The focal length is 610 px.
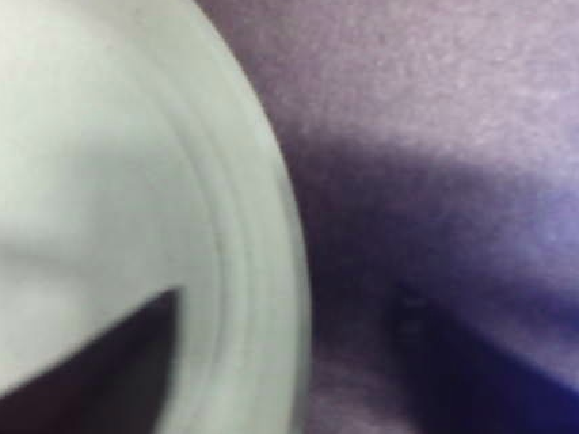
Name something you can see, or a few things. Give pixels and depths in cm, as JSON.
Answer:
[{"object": "plate", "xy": [19, 153], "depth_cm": 15.6}]

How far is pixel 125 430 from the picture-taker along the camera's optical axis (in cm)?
8.5

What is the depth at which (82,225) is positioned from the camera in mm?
154

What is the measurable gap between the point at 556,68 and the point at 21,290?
0.469 feet

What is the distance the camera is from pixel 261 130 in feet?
0.446

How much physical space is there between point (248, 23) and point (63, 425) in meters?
0.100

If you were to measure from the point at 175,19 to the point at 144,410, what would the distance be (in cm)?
8.7

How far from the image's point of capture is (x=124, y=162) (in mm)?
146

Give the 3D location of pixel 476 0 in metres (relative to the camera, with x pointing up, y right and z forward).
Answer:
(0.046, 0.040, 0.129)

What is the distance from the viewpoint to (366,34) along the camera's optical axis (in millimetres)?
137

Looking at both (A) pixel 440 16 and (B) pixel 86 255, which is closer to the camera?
(A) pixel 440 16

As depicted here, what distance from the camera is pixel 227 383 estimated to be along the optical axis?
143 millimetres

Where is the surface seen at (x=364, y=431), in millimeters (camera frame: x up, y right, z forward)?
(-51, 18, 149)

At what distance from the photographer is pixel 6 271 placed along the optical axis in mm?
169

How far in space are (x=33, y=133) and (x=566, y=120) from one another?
0.124m

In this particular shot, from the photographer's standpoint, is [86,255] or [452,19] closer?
[452,19]

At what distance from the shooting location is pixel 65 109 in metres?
0.149
